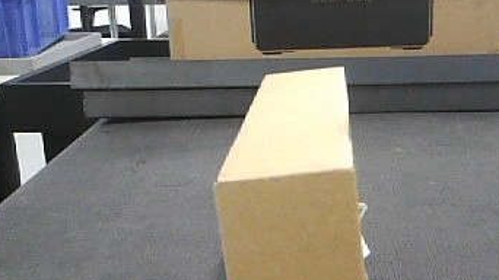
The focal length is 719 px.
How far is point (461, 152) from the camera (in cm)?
78.6
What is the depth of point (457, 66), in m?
0.937
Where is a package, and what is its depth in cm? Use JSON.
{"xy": [292, 190], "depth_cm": 26.4}
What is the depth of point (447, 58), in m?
0.934
